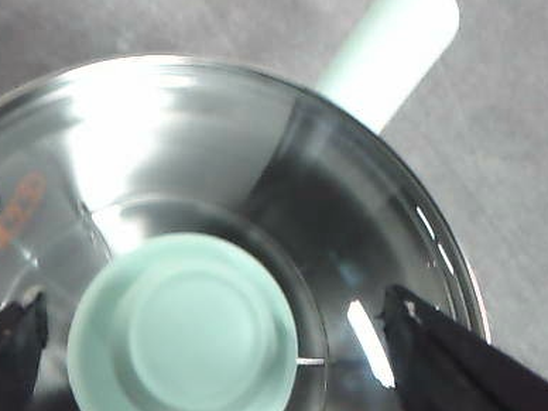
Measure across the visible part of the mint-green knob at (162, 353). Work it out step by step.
Physical size: about 4.7 cm
Edge pixels: (68, 353), (295, 353)
Apparent size = 295 - 68 = 227 px
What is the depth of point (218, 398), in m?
0.115
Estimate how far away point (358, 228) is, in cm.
17.9
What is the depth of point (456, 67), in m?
0.363
